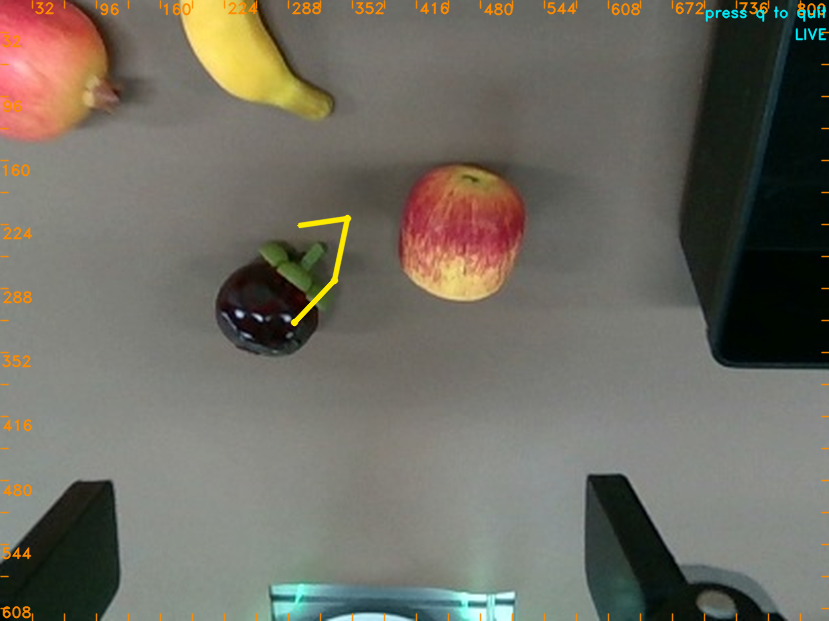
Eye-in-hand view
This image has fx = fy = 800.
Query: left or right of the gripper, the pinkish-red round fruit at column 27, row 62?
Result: Left.
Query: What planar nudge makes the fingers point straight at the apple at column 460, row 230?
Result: 4 cm right, 2 cm up.
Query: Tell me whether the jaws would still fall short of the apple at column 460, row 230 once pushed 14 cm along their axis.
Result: Yes.
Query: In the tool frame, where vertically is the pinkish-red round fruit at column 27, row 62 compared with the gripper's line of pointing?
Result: 11 cm up.
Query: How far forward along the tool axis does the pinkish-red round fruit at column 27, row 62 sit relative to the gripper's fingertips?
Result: Approximately 23 cm.
